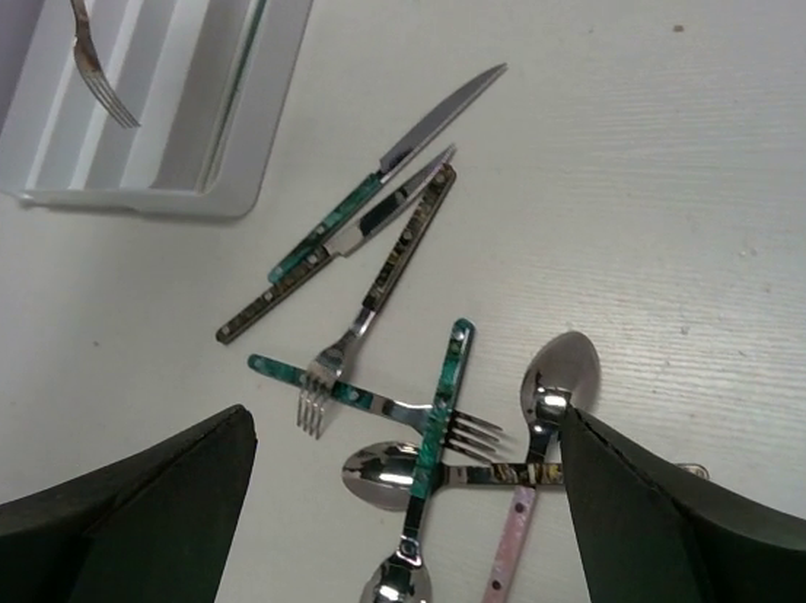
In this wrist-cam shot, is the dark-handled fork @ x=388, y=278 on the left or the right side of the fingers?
Left.
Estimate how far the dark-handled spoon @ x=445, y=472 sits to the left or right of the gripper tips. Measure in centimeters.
Right: 1.5 centimeters.
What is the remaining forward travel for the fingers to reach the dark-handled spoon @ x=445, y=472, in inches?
~3.4 inches.
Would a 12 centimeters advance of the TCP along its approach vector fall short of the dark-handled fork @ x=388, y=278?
Yes.
